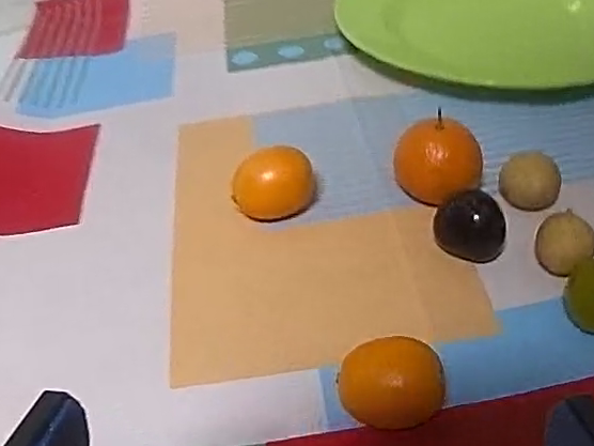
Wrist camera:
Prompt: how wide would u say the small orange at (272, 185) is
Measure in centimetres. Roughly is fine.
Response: Roughly 4 cm

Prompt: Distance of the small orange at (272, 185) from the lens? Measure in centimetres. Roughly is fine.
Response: Roughly 28 cm

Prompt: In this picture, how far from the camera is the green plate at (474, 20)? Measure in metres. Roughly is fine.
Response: Roughly 0.44 m

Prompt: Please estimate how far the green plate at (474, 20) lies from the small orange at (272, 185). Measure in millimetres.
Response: Roughly 235 mm

